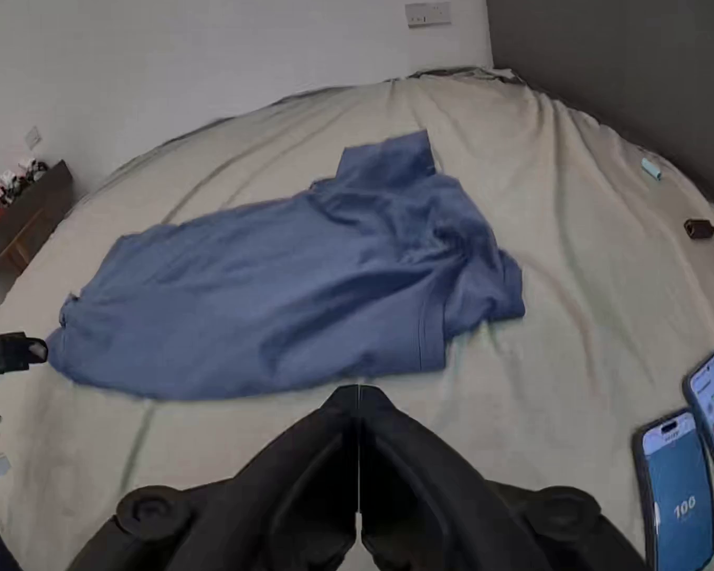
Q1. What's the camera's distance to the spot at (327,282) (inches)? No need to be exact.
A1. 12 inches

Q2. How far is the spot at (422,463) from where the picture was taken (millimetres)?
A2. 65 millimetres

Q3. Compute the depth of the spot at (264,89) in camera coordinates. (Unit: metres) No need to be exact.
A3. 1.02 metres

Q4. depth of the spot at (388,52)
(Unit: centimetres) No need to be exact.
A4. 93 centimetres

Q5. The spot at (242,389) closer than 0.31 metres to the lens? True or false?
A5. True

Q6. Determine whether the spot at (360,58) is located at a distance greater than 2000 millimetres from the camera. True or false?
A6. False

